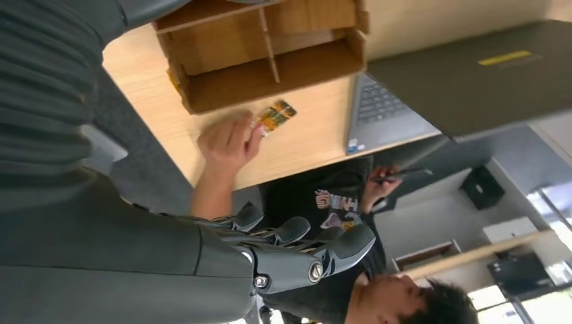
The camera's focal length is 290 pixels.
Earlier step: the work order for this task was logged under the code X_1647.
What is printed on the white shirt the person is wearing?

The shirt is actually black, with a light and reddish print on the front.

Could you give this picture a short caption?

A robot's wrist view of a person at a wooden table, reaching out with a small colourful item in hand.

190 millimetres — is the surface at (x=225, y=28) closer than that to the camera?

No.

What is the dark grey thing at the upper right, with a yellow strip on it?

An open laptop

Is the card @ (x=275, y=114) more distant from the camera than 400 millimetres?

Yes.

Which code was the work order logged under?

X_1647

